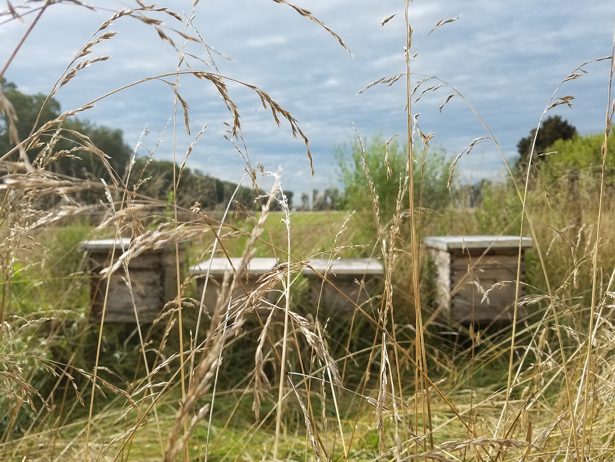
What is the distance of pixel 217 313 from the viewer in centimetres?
48

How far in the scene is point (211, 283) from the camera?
10.1 ft

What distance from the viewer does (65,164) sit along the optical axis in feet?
44.3

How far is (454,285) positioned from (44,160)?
255cm

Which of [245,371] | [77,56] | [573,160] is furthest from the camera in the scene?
[573,160]

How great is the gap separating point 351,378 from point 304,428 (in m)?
0.73

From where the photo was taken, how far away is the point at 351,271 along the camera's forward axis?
3.09 m

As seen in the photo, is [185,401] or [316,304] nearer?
[185,401]

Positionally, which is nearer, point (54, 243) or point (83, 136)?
point (83, 136)

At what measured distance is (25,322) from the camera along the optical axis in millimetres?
2910

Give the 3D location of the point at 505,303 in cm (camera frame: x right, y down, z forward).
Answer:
(135, 50, 341)

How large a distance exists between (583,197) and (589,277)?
8.63ft

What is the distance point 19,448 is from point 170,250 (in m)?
1.74

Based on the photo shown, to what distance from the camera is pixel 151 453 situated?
6.07ft

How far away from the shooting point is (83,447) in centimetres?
182

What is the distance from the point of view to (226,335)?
1.78ft

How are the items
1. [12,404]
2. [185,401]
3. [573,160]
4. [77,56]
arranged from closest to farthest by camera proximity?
[185,401], [77,56], [12,404], [573,160]

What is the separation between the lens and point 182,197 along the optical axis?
19.9ft

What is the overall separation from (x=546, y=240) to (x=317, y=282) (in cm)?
261

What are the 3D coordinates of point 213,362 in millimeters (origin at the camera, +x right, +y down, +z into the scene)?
(-114, 158, 599)

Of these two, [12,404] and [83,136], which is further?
[12,404]

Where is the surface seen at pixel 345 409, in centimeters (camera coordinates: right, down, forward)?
(20, 94, 262)

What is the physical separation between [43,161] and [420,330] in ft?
4.45
